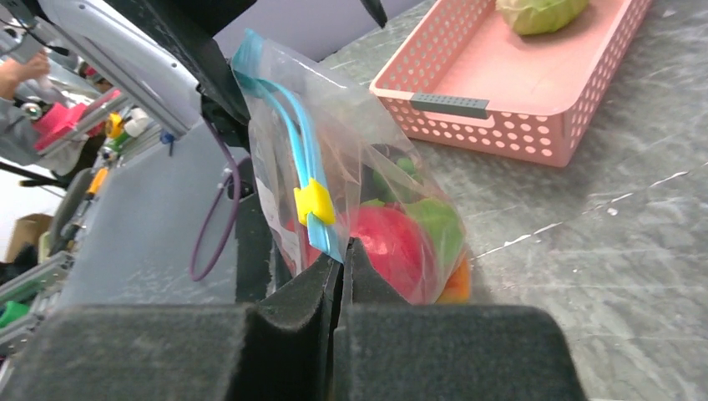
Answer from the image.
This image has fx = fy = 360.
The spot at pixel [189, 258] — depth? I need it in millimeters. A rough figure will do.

501 millimetres.

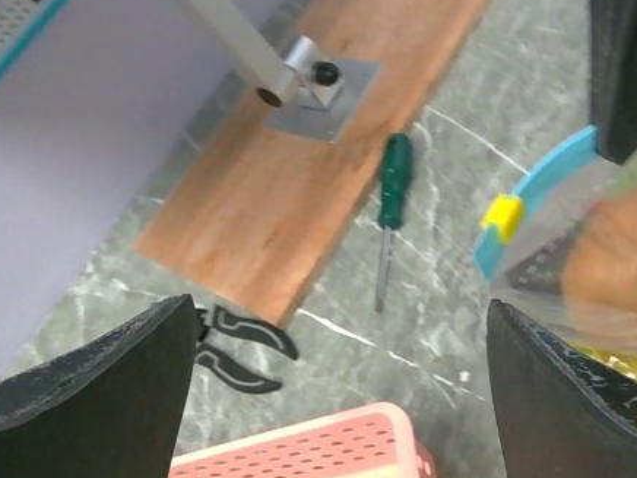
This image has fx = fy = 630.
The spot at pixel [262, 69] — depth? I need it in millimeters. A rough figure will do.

553 millimetres.

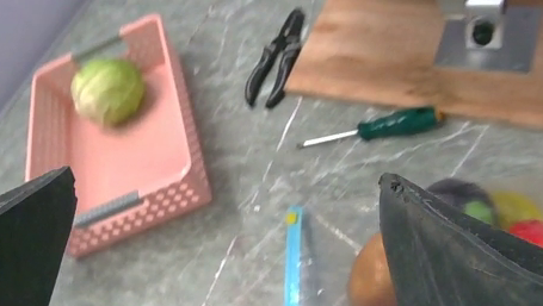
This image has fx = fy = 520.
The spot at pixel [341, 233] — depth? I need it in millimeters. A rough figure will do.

539 millimetres.

